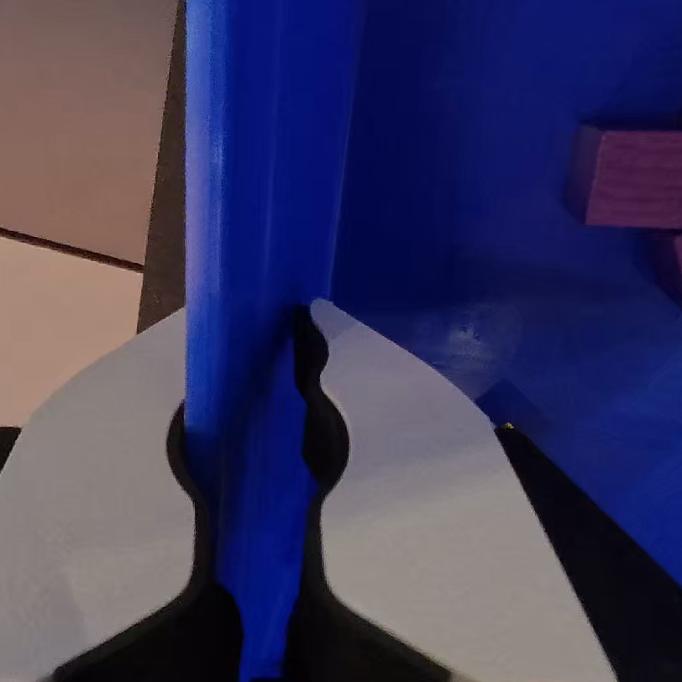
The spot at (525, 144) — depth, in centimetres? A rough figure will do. I'd estimate 17 centimetres.
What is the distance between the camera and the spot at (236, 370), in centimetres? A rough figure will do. Depth: 10 centimetres.
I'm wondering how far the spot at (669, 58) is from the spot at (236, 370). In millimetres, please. That's roughly 126 millimetres.
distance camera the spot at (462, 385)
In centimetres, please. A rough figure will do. Somewhere near 19 centimetres.
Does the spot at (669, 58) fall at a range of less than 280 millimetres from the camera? Yes
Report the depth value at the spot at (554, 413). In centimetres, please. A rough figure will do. Its depth is about 20 centimetres.
